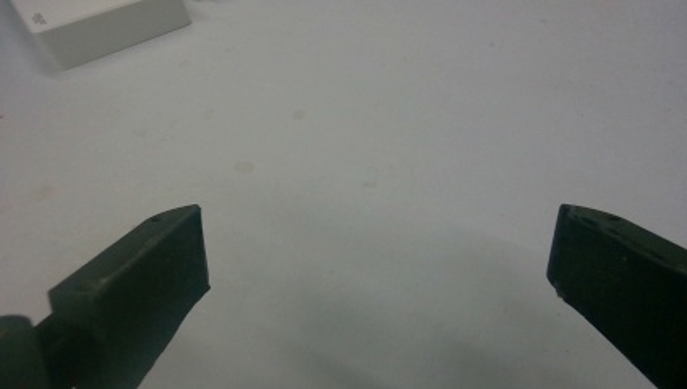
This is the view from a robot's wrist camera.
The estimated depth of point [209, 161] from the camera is 166 mm.
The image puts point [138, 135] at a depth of 177 mm.
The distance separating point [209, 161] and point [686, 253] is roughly 163 mm.
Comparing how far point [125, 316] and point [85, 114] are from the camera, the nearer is point [125, 316].
